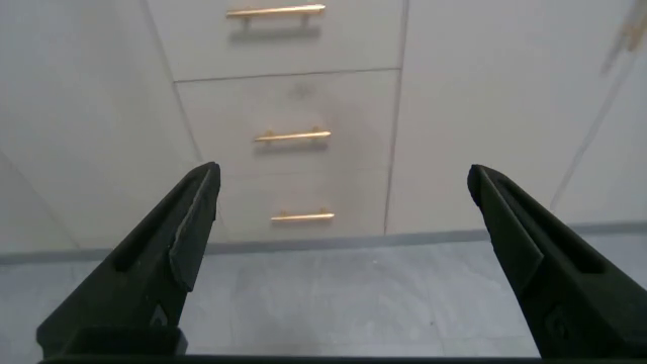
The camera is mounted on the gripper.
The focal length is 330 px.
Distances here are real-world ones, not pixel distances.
straight-line distance point x=620, y=286 to point x=385, y=177 = 73.6 cm
nearer the camera, point x=383, y=250 or point x=620, y=286 = point x=620, y=286
point x=615, y=194 → point x=383, y=250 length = 64.2 cm
estimated depth of point x=385, y=177 = 80.1 cm
distant one of point x=573, y=176, point x=538, y=100 = point x=573, y=176
